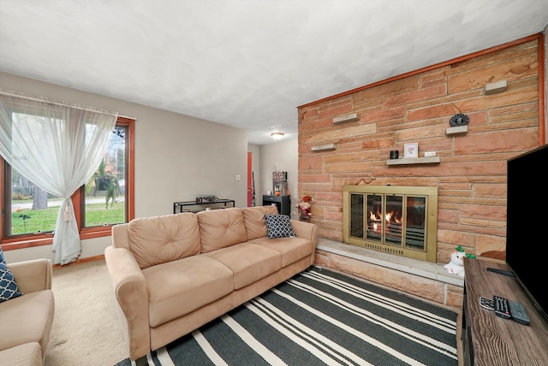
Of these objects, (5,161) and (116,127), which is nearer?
(5,161)

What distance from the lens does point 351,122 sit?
3098mm

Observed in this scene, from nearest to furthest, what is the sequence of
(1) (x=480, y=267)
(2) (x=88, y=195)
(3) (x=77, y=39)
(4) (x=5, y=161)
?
(1) (x=480, y=267)
(3) (x=77, y=39)
(4) (x=5, y=161)
(2) (x=88, y=195)

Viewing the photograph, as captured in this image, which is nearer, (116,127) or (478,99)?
(478,99)

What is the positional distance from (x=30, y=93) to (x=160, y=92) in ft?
4.96

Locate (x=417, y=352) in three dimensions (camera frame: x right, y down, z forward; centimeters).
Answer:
(103, 122, 148)

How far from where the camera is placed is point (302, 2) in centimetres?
154

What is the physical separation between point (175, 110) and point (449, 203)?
14.4 ft

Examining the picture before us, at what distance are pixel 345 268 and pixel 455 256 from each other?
45.5 inches

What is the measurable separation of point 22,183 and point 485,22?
533 cm

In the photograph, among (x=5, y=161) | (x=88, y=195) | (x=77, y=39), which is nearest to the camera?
(x=77, y=39)

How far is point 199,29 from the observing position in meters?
1.81

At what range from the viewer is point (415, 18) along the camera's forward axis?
5.51ft

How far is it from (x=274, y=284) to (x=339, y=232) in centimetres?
140

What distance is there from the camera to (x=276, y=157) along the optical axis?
6.81 m

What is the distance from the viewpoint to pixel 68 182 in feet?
9.53

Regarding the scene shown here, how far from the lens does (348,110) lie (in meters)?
3.13

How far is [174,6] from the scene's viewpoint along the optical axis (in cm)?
156

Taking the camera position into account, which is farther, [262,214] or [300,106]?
[300,106]

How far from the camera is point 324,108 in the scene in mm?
3396

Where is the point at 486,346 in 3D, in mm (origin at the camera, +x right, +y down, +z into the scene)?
(848, 653, 826)

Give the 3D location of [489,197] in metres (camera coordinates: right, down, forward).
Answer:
(2.19, 0.15, 2.11)

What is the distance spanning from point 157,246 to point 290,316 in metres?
1.42
